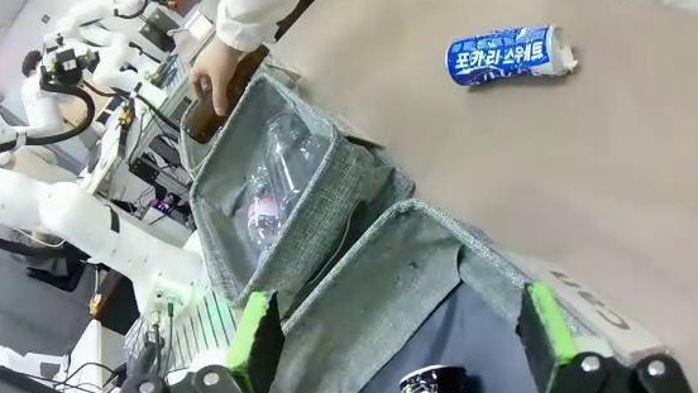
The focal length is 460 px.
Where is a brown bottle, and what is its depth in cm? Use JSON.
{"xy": [204, 121], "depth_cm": 88.1}
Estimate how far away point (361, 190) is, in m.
0.447
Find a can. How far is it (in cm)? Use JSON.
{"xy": [526, 49], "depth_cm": 42.0}
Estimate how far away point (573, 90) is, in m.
0.412
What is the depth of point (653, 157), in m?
0.324
